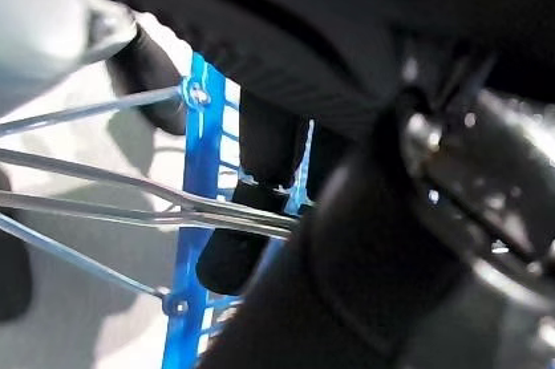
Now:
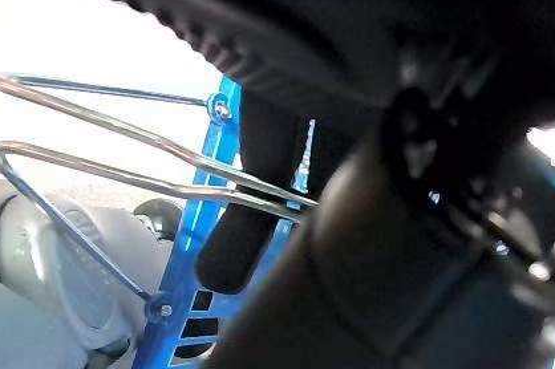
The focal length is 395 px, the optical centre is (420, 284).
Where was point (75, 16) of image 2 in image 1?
[169, 44]
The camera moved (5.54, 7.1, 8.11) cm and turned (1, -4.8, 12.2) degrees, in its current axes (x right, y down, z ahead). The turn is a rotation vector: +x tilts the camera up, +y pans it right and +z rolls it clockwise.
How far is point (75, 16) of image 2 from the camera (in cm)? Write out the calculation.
Match in image 1: (169, 44)
Lens distortion: too large to triangulate
Depth by eye ≈ 39.2 cm
